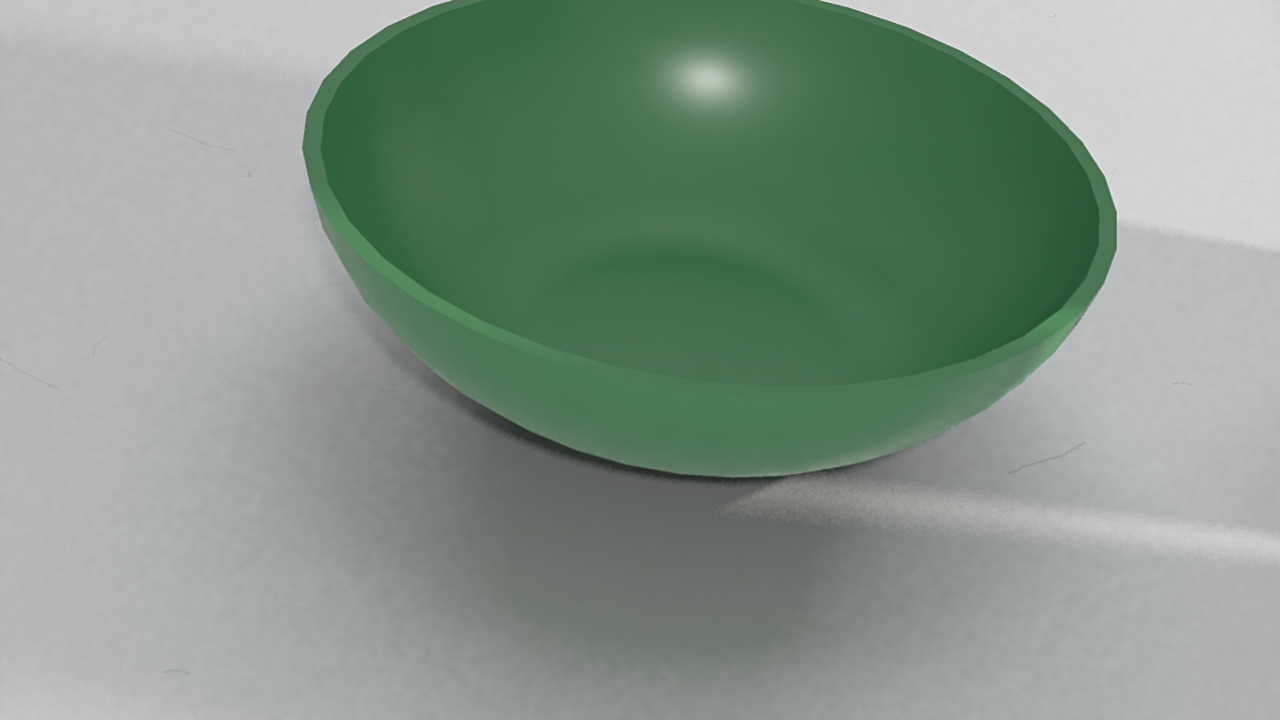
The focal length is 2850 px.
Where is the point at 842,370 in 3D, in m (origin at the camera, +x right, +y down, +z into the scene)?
(0.035, 0.002, 0.493)

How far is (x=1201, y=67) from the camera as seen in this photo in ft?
2.015

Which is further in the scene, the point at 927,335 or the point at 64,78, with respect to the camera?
the point at 64,78

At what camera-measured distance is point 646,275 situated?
512 mm

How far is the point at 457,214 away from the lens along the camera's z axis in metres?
0.508

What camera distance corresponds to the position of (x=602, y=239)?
520 mm

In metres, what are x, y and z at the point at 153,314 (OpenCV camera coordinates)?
(-0.084, -0.008, 0.492)

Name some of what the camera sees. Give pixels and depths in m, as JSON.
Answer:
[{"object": "bowl", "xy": [707, 223], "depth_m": 0.528}]

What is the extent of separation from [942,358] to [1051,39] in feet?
0.487

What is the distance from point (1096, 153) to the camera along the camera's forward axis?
577 millimetres

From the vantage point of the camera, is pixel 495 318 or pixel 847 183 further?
pixel 847 183

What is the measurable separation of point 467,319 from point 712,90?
121 millimetres

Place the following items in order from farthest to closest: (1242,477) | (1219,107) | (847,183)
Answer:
(1219,107) > (847,183) > (1242,477)

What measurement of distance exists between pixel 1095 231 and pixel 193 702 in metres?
0.170

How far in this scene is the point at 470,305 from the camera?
49.5 centimetres

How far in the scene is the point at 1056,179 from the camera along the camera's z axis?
49.8cm

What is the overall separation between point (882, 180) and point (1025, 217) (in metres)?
0.034

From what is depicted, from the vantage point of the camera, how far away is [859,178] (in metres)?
0.527
